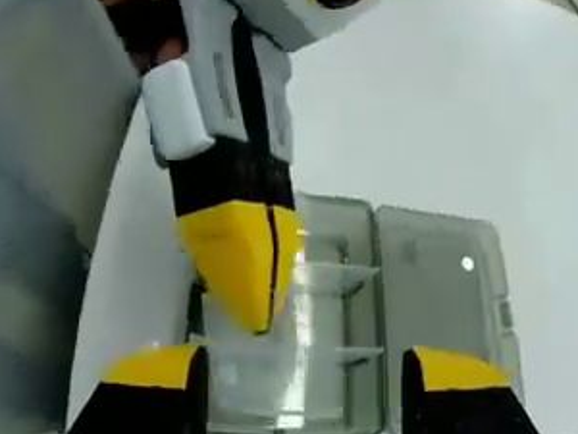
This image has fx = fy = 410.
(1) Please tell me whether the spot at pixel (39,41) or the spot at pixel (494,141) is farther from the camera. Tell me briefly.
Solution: Probably the spot at pixel (494,141).
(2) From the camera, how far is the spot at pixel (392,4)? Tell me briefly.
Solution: About 20.2 inches.
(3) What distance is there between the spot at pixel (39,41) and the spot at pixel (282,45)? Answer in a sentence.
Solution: My estimate is 7.9 inches.
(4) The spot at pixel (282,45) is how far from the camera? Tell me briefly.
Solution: Roughly 7.0 inches from the viewpoint.
